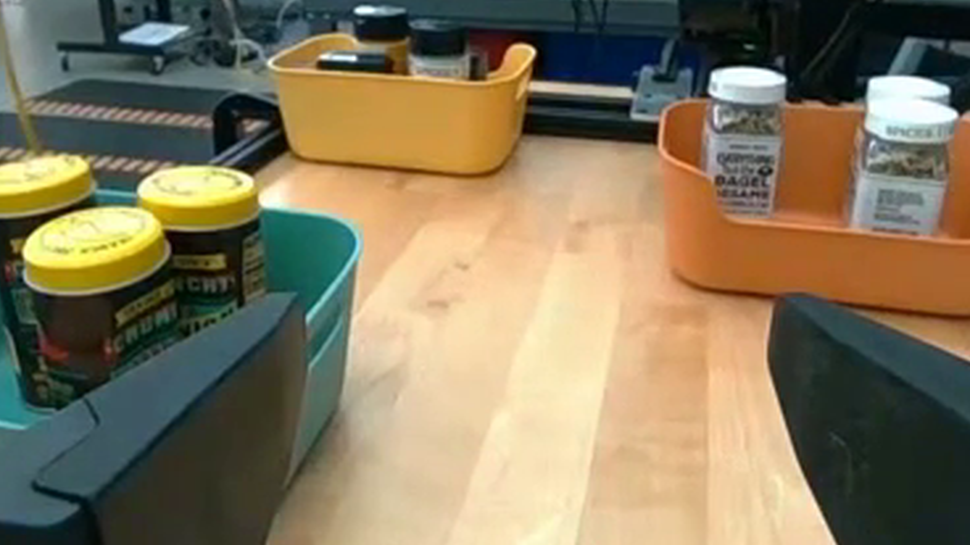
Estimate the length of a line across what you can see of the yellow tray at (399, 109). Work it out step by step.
Physical span ≈ 19.6 cm
Edges: (278, 97), (526, 111)
Span in pixels = √((526 - 278)² + (111 - 97)²) = 248 px
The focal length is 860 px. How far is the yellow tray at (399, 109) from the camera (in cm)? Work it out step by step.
Depth = focal length · physical span / span in pixels = 860 · 19.6 / 248 = 68.0 cm
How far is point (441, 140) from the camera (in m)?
0.661
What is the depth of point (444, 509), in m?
0.333
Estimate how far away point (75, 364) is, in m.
0.312
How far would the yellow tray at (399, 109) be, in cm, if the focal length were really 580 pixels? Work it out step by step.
Depth = focal length · physical span / span in pixels = 580 · 19.6 / 248 = 45.8 cm
